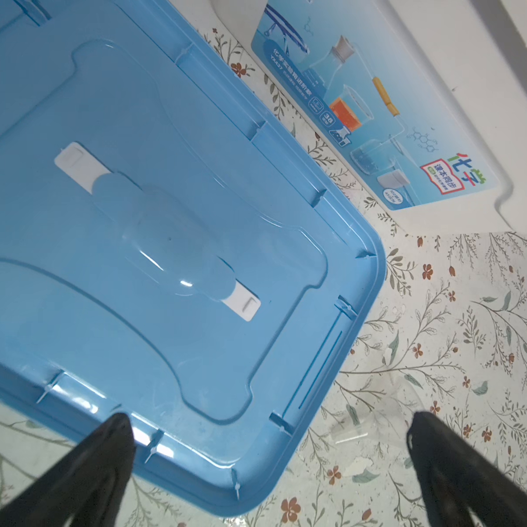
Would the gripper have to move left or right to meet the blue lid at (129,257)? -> Left.
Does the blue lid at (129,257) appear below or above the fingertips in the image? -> Above.
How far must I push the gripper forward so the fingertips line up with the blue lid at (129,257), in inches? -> 4.8 inches.
